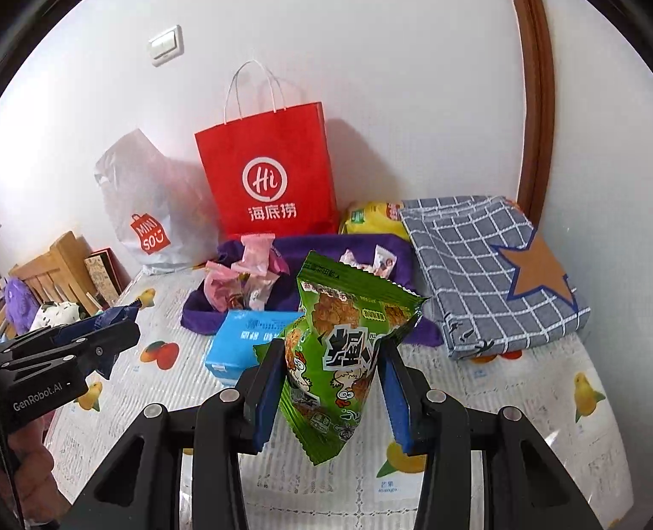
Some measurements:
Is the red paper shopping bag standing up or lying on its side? standing up
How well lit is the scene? The scene is brightly and fairly evenly lit, with soft shadows on the white wall.
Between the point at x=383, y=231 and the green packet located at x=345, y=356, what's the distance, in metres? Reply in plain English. In the real scene, the point at x=383, y=231 and the green packet located at x=345, y=356 are separated by 0.409 metres, point to point.
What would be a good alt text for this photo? Black gripper jaws hold a snack packet above a table with shopping bags, wrapped items and a folded cloth.
